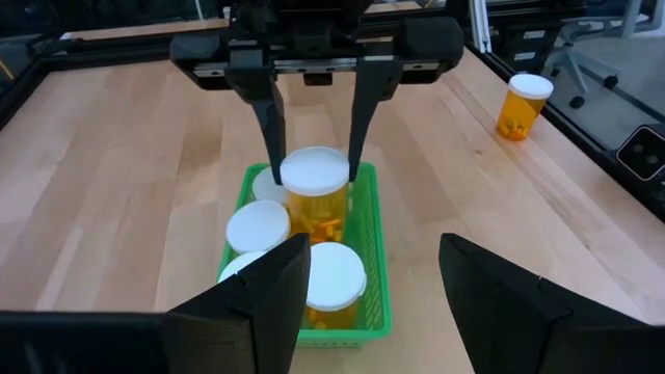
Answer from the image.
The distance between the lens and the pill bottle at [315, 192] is 20.7 cm.
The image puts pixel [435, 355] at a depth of 24.0 cm.
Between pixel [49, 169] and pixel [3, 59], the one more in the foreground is pixel [49, 169].
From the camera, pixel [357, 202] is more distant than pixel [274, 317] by 24.7 cm.
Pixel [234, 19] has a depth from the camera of 64.9 cm.
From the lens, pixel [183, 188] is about 36.2 cm away.
